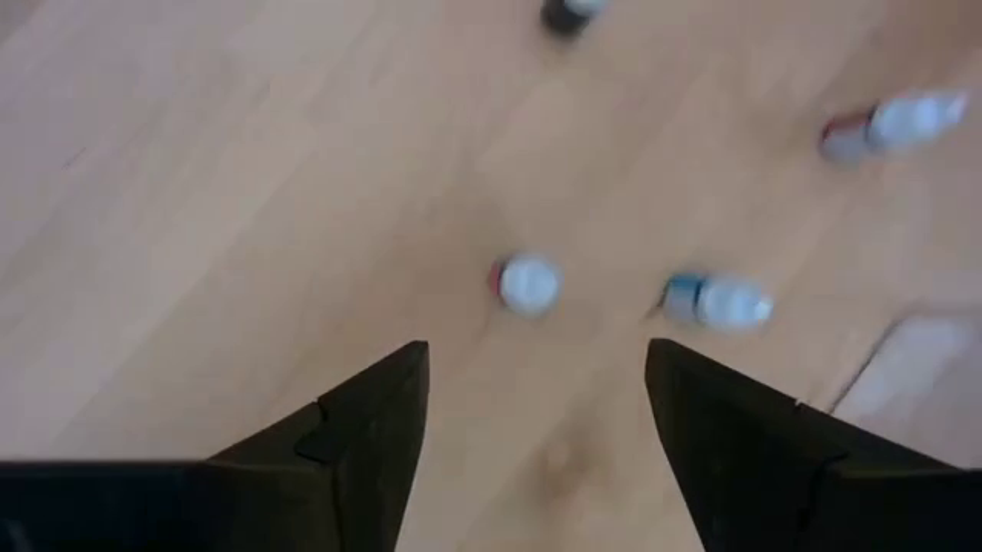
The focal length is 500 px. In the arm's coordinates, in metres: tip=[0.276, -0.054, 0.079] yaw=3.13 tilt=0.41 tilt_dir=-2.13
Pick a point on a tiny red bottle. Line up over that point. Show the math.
Tiny red bottle: at (527, 287)
Spot straight below the gripper: (473, 331)
Error right in the image ≈ 0.013 m
Error up in the image ≈ 0.017 m
Image right, in the arm's axes = (cos(yaw), sin(yaw)) = (cos(3.13), sin(3.13)) = (-1.000, 0.012)
Image up, in the arm's axes = (-sin(yaw), cos(yaw)) = (-0.012, -1.000)
Move = error right × image right + error up × image up = 0.013 × (-1.000, 0.012) + 0.017 × (-0.012, -1.000) = (-0.013, -0.017) m
Goal = tip + move = (0.276, -0.054) + (-0.013, -0.017) = (0.263, -0.071) m
Length of the move = √((-0.013)² + (-0.017)²) = 0.021 m
Already lined up (within 0.02 m)? 0.021 ≥ 0.02, so no
